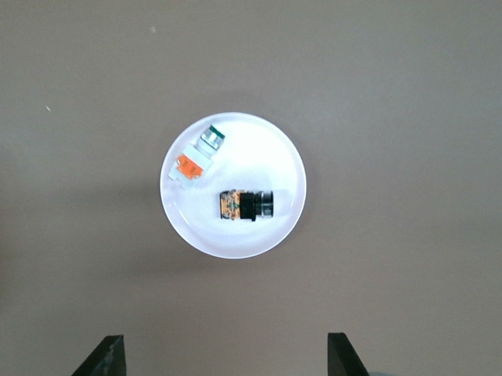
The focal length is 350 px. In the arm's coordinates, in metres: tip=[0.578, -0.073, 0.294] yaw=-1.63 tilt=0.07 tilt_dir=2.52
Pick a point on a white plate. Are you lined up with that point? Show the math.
White plate: at (257, 159)
Spot straight below the gripper: (246, 221)
Gap right in the picture: about 0.014 m
Gap up in the picture: about 0.079 m
Picture right, in the arm's axes = (cos(yaw), sin(yaw)) = (cos(-1.63), sin(-1.63)) = (-0.059, -0.998)
Picture up, in the arm's axes = (-sin(yaw), cos(yaw)) = (0.998, -0.059)
Move = gap right * picture right + gap up * picture up = 0.014 * (-0.059, -0.998) + 0.079 * (0.998, -0.059) = (0.078, -0.019) m
Goal = tip + move = (0.578, -0.073) + (0.078, -0.019) = (0.656, -0.092) m
Length of the move = sqrt(0.078^2 + (-0.019)^2) = 0.080 m
Lined up (within 0.02 m)? 0.080 >= 0.02, so no
